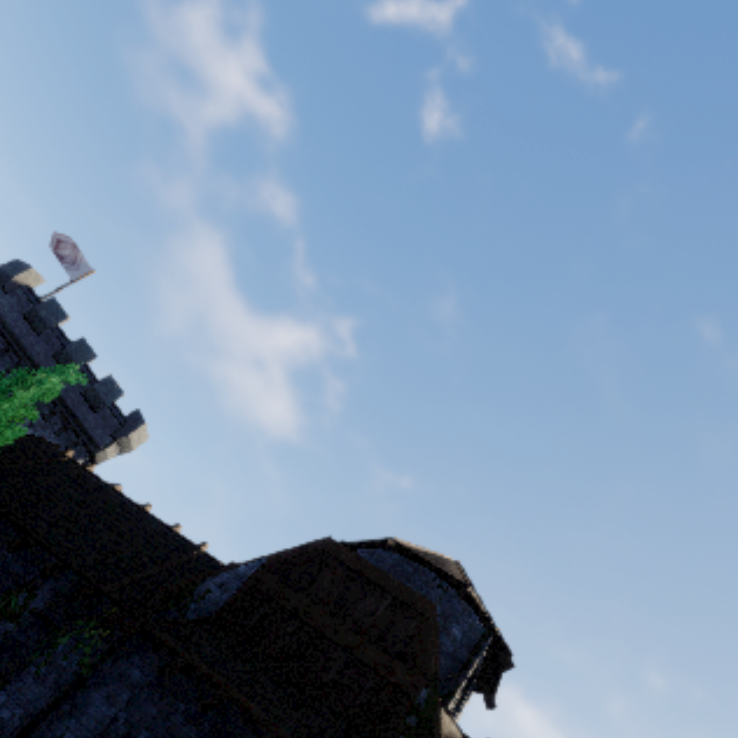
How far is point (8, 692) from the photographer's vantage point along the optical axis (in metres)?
17.8

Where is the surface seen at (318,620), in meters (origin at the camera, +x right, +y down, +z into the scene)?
(-1.02, 5.34, 16.28)

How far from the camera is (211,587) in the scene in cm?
1673

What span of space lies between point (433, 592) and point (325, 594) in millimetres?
4850

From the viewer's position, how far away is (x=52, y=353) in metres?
41.0

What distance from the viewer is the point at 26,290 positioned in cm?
4084

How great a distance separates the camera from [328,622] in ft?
53.3

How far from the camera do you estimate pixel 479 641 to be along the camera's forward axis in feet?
68.0

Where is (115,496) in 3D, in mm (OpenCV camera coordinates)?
(-7766, 3920, 23893)

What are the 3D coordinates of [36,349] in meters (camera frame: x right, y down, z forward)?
(-17.36, -1.08, 40.52)

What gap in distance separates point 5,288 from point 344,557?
30232 millimetres

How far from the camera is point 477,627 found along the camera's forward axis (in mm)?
20842

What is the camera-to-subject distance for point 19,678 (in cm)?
1800

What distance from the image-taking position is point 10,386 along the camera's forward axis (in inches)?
826
